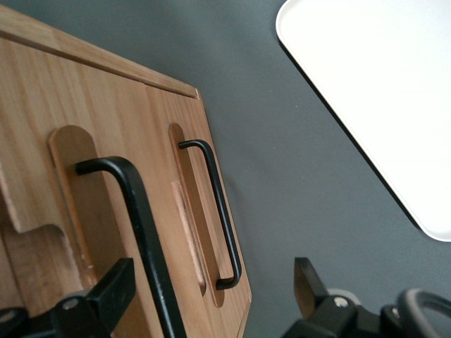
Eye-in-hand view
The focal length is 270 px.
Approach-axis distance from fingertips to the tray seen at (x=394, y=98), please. Roughly 8.2in ahead of the tips.
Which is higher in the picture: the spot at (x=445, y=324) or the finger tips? The finger tips are higher in the picture.
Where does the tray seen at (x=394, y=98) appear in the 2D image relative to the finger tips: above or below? The tray seen at (x=394, y=98) appears above the finger tips in the 2D image.
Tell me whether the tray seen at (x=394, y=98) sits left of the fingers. No.
